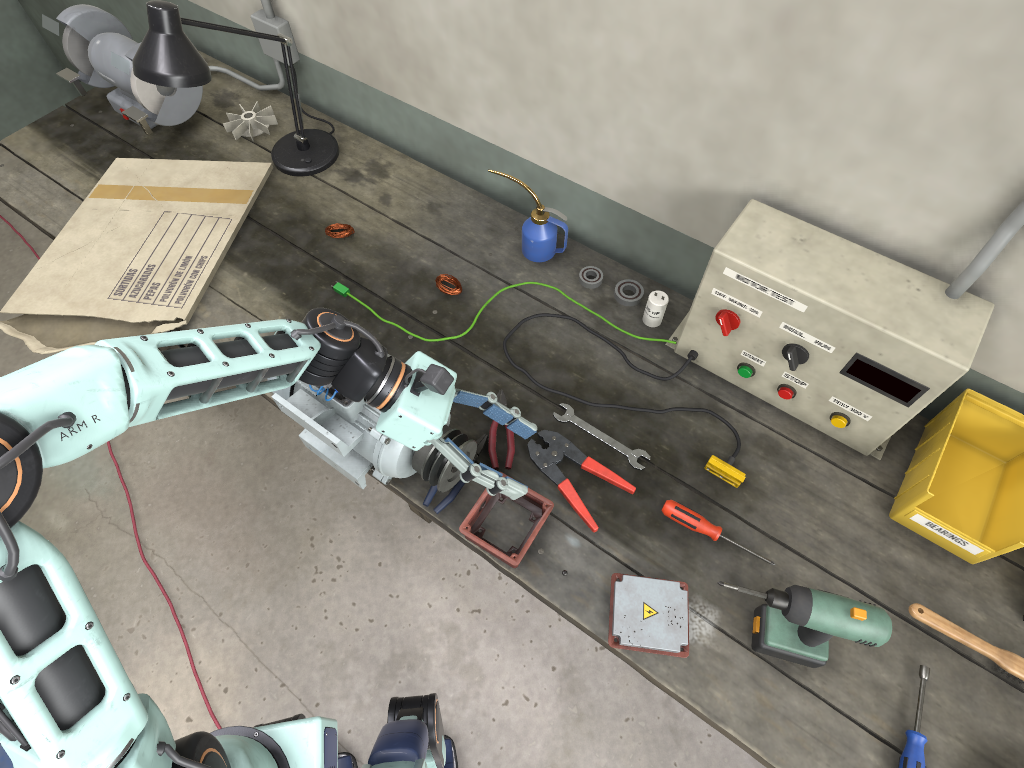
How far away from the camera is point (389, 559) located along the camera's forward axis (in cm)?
182.6

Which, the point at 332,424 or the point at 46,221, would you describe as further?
the point at 46,221

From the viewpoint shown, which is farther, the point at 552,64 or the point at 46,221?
the point at 46,221

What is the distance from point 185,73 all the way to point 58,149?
2.340ft

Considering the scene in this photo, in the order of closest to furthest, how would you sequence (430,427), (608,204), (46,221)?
(430,427) → (608,204) → (46,221)

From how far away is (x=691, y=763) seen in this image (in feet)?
5.094

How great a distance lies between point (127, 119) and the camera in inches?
63.81

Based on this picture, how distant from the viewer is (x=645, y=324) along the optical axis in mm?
1278

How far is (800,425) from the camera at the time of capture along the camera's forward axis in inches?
45.48

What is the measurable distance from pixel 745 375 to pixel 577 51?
65.8 centimetres

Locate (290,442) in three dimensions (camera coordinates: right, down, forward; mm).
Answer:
(-739, 195, 2029)

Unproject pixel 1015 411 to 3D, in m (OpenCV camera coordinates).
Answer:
(0.850, 0.046, 1.027)

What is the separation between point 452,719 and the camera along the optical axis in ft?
5.272

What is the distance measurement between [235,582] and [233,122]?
1.290 meters

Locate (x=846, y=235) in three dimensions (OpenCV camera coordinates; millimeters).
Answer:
(559, -248, 1016)

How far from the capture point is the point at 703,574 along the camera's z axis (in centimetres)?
101.3

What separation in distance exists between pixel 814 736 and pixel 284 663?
1354 mm

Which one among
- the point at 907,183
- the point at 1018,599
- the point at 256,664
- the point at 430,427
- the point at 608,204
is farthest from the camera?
the point at 256,664

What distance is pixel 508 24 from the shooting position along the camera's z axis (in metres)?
1.119

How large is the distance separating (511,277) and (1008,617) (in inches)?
42.18

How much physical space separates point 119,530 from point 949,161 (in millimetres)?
2225

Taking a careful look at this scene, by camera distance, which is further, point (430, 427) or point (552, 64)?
point (552, 64)

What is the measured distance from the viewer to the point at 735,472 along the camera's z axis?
1063 mm
